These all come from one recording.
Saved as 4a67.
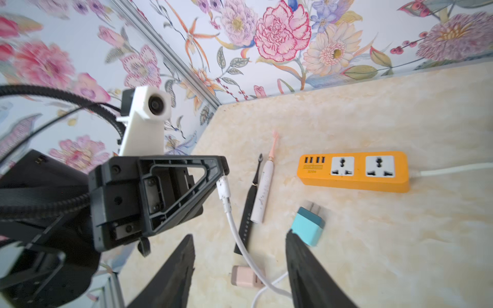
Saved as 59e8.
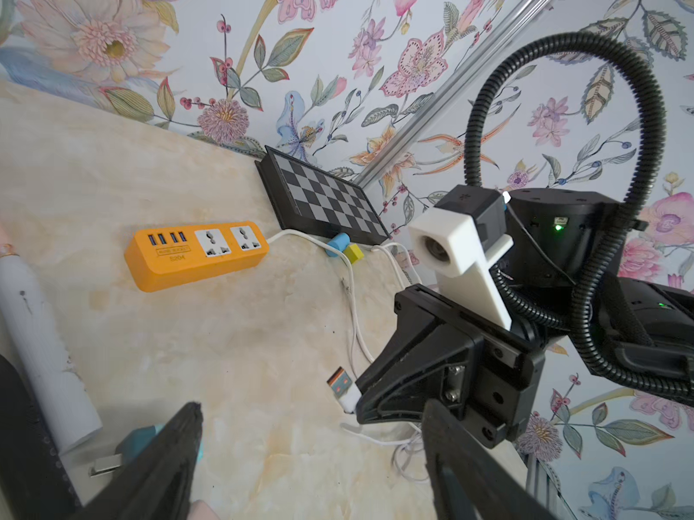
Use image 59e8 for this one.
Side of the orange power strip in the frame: left.
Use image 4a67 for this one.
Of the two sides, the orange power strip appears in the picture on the right.
